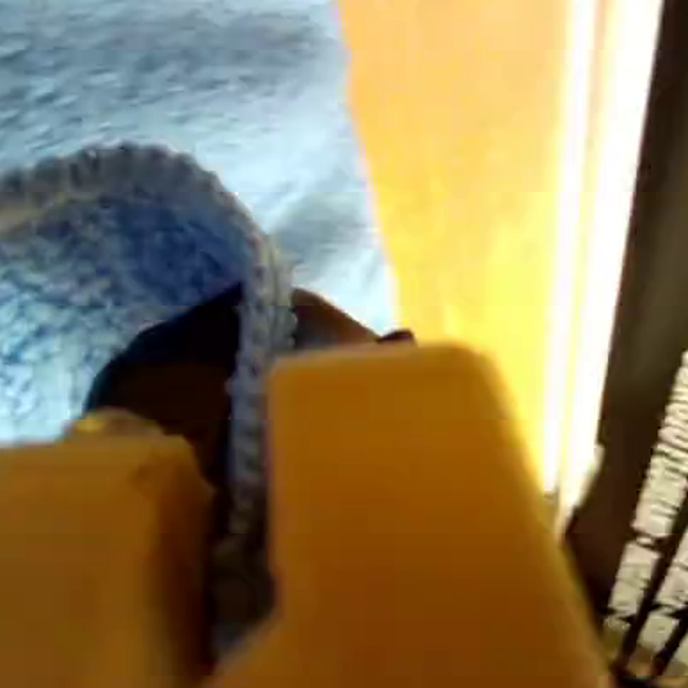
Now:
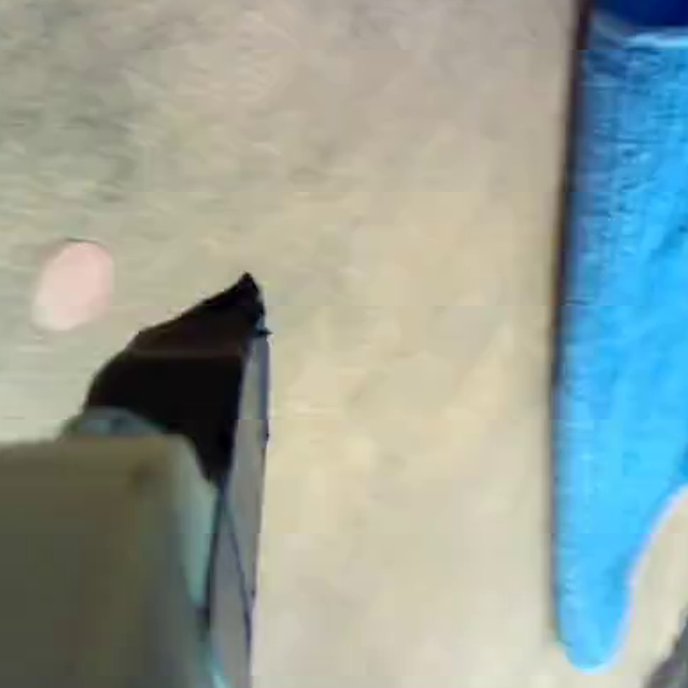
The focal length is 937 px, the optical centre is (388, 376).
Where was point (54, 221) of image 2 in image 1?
out of view
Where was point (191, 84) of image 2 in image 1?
out of view
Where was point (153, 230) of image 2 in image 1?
out of view
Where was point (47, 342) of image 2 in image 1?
out of view
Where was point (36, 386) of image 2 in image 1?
out of view
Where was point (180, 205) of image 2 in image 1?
out of view
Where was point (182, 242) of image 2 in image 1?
out of view
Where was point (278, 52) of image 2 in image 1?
out of view
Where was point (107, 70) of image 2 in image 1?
out of view
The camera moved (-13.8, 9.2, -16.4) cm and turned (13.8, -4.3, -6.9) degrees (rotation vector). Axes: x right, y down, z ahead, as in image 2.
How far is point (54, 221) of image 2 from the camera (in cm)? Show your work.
Match in image 1: out of view, so can't triangulate
Depth ≈ 10.9 cm
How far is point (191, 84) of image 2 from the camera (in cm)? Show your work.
Match in image 1: out of view, so can't triangulate
Depth ≈ 11.7 cm
